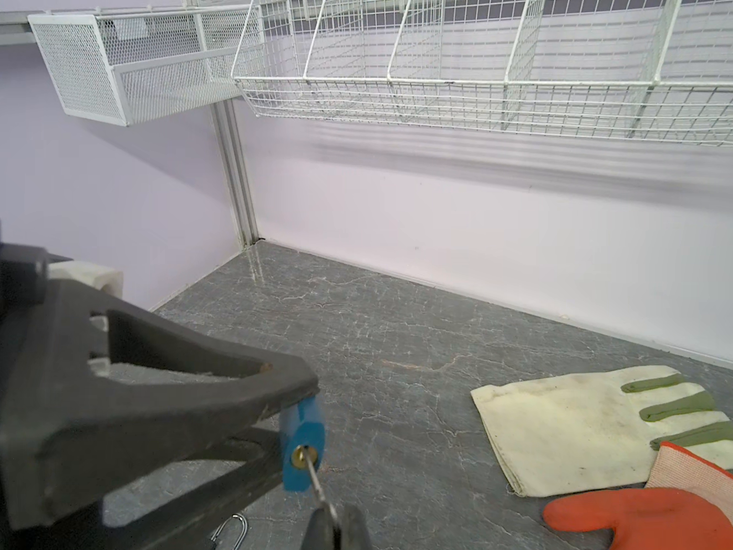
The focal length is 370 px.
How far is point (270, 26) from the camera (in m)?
0.58
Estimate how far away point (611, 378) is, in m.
0.45
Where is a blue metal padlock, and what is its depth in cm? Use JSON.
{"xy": [303, 431], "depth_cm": 11.1}
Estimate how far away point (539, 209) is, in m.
0.53
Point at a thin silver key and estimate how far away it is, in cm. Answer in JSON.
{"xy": [315, 476], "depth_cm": 11.4}
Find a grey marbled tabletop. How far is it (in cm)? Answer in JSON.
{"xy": [399, 354], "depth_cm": 52.1}
